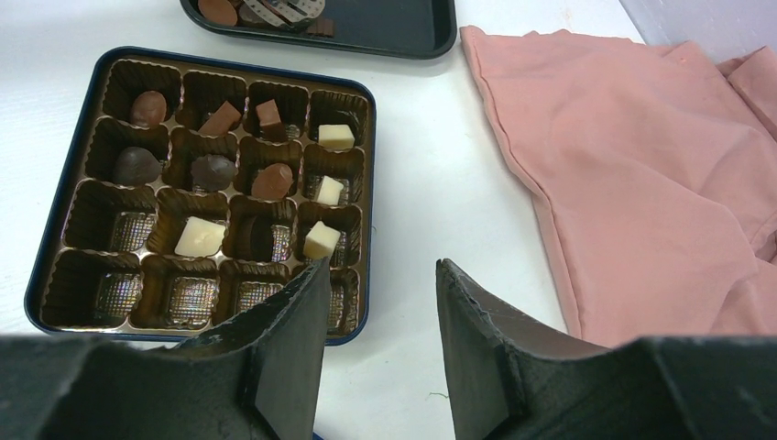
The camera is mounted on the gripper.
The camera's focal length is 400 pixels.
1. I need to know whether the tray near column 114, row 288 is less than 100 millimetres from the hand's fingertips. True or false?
False.
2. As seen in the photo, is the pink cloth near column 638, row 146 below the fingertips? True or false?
False.
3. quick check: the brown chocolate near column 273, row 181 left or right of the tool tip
Left.
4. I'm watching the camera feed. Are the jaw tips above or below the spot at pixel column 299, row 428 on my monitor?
Above.
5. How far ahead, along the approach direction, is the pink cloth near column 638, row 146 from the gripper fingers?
20.0 centimetres.
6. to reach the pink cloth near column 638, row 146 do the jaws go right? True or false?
True.
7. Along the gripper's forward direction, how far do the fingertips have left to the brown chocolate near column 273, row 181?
12.2 centimetres.
